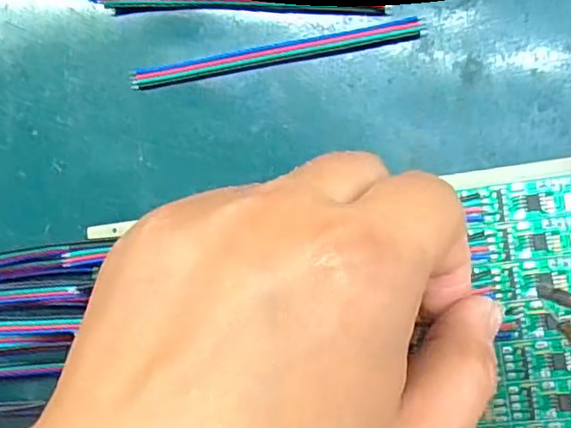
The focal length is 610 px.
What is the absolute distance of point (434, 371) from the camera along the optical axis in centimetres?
13.8

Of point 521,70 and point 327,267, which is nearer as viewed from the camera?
point 327,267

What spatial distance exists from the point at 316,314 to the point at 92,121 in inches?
5.39

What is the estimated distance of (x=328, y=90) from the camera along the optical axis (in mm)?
198

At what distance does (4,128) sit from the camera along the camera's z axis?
8.57 inches

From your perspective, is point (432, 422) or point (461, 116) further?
point (461, 116)

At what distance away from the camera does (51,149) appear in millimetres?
215

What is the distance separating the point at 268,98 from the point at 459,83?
0.061 m

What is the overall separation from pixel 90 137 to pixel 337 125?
8.7 cm

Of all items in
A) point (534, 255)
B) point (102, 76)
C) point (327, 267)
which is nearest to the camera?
point (327, 267)

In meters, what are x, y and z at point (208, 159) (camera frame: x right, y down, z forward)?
(-0.026, -0.018, 0.205)

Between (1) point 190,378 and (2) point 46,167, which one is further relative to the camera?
(2) point 46,167

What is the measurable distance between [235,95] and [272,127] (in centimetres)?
1.7

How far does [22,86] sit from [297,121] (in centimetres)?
10.1

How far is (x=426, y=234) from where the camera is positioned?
12.6cm

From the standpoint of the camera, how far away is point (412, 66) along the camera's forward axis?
0.632 feet

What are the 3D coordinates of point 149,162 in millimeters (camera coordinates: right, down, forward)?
(-47, -18, 208)

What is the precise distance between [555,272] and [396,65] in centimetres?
8.0

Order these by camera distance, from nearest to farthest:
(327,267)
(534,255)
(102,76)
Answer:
(327,267)
(534,255)
(102,76)

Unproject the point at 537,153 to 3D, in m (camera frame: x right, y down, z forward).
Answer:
(0.077, -0.019, 0.185)

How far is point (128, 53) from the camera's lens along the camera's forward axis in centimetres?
21.0

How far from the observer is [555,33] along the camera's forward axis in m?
0.185

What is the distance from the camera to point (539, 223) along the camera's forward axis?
0.602ft
